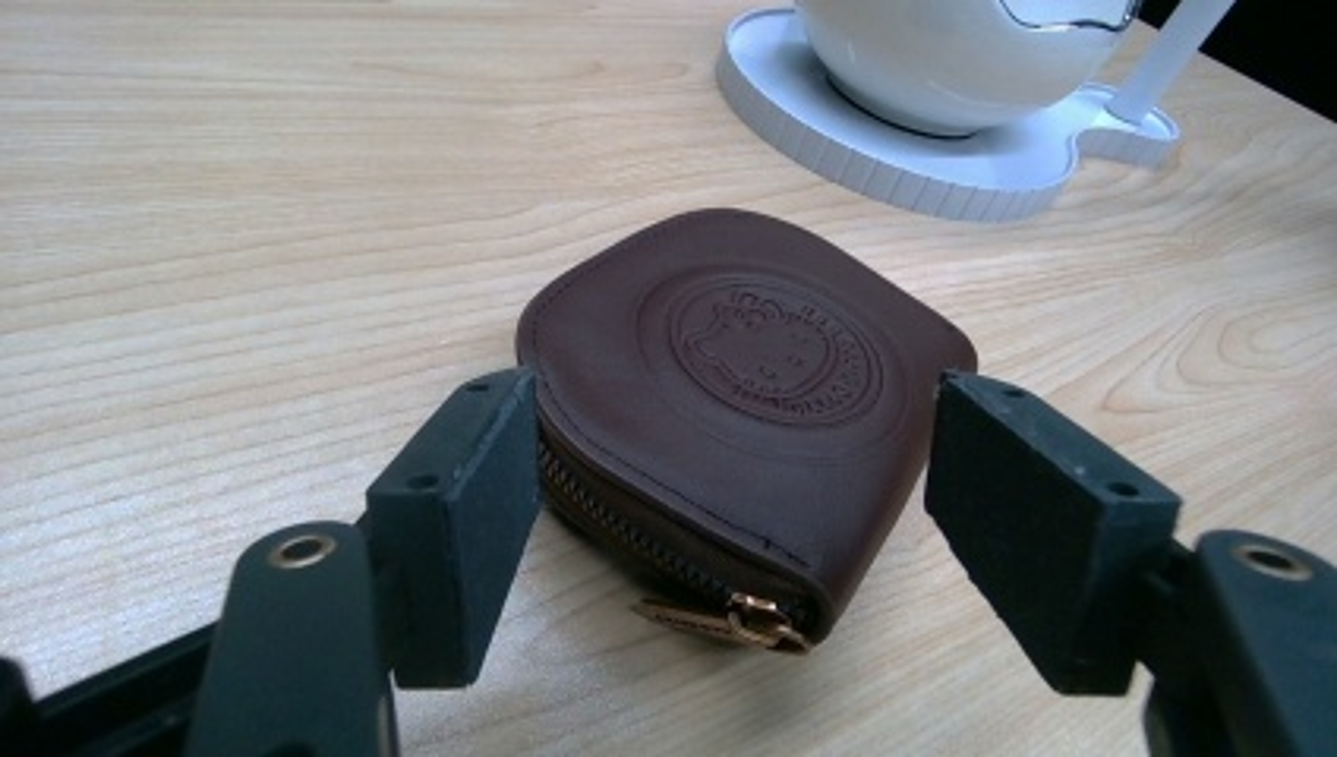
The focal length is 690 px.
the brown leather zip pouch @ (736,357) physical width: 83 mm
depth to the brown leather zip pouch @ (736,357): 146 mm
